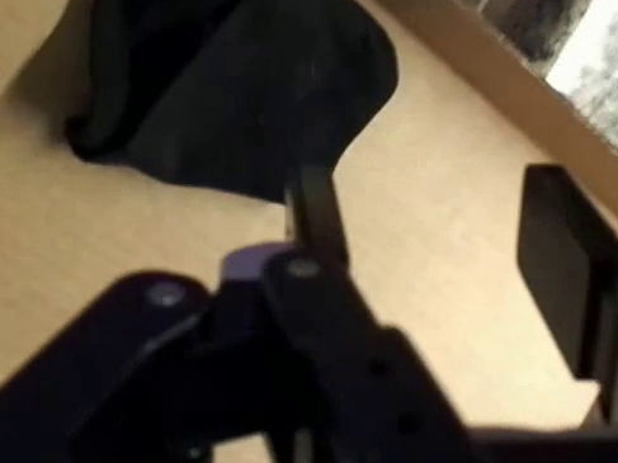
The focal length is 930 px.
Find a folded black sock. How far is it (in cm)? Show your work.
Location: (265, 74)
Edge pixels: (88, 20), (385, 103)
Span in the image = √((385 - 88)² + (103 - 20)²) = 308 px
Actual span ≈ 12.0 cm
Distance = focal length × actual span / span in the image = 930 × 12.0 / 308 = 36.2 cm
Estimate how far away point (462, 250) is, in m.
0.409
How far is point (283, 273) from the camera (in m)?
0.126
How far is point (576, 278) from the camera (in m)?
0.140
